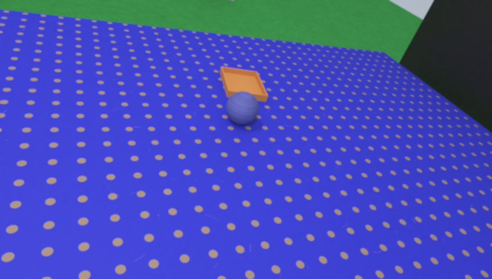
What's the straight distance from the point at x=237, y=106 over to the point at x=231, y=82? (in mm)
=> 111 mm.
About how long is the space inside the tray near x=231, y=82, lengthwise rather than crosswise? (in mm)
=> 66 mm.
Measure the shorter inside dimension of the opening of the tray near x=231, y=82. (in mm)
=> 53 mm.
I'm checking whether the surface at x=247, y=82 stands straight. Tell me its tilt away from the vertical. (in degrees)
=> 90 degrees.
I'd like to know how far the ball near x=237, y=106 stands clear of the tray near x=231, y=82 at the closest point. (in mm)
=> 36 mm.
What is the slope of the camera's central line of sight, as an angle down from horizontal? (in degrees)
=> 35 degrees.
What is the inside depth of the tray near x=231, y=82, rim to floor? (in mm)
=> 8 mm.
